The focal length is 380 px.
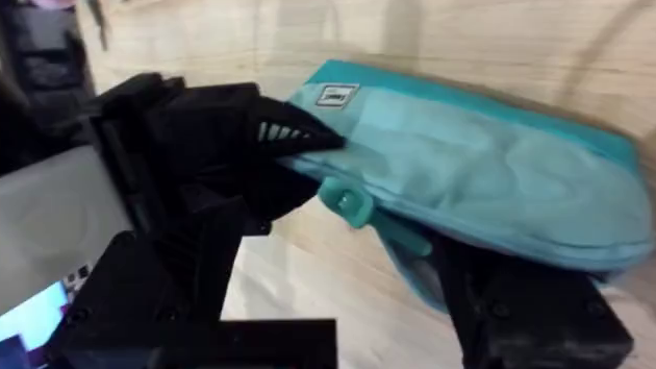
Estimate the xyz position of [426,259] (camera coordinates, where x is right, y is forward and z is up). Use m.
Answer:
(0.048, 0.186, -0.036)

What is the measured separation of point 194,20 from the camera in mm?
453

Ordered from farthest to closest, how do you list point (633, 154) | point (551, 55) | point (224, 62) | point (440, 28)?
point (224, 62), point (440, 28), point (551, 55), point (633, 154)

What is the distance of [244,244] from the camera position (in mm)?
518

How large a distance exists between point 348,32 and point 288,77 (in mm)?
85

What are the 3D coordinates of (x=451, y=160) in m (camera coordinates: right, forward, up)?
(0.056, 0.172, 0.011)

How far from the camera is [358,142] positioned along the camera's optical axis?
0.212 meters

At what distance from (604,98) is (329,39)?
0.635ft

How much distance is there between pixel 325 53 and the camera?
31.1 centimetres

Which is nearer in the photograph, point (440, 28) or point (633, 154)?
point (633, 154)

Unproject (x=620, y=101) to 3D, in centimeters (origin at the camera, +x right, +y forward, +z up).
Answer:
(13.9, 17.9, 3.9)

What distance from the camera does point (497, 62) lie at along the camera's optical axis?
0.214 m

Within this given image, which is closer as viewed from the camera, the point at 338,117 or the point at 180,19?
the point at 338,117

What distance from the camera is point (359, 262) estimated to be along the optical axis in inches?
13.81

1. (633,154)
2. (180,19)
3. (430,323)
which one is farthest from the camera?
(180,19)

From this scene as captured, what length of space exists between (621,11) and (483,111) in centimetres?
7.0

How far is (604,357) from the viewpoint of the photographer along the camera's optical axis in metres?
0.099

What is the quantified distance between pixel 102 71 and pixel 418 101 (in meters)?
0.792

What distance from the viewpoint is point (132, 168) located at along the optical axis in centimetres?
20.3

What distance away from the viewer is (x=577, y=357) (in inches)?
3.92

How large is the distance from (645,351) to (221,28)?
17.29 inches

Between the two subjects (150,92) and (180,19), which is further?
(180,19)
